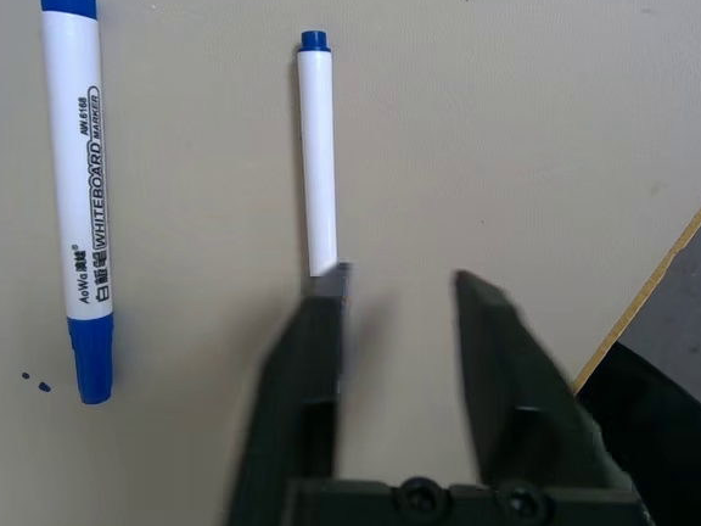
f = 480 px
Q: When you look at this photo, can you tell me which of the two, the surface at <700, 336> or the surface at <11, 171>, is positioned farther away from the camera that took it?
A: I'd go with the surface at <700, 336>.
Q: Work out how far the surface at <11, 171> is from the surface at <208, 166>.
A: Somewhere around 2.6 inches.
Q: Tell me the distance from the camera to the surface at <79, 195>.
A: I'd say 5.8 inches.
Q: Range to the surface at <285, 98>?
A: 5.9 inches.
